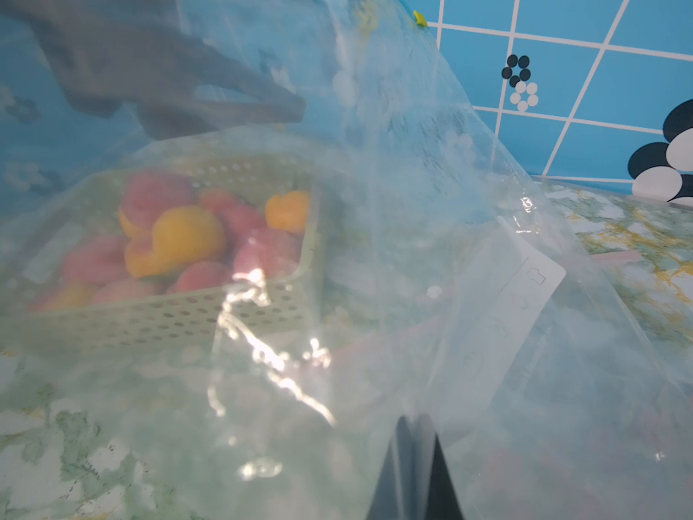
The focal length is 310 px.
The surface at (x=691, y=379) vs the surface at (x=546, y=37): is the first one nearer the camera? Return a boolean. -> true
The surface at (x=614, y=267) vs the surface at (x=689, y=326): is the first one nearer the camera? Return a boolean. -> false
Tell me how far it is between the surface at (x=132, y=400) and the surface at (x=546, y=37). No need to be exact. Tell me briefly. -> Approximately 0.58 m.
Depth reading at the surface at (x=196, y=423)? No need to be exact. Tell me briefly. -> Estimated at 0.30 m.
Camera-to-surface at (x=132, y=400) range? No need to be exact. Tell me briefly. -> 0.32 m from the camera.
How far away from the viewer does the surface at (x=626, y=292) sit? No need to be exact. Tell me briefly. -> Roughly 0.28 m from the viewpoint.
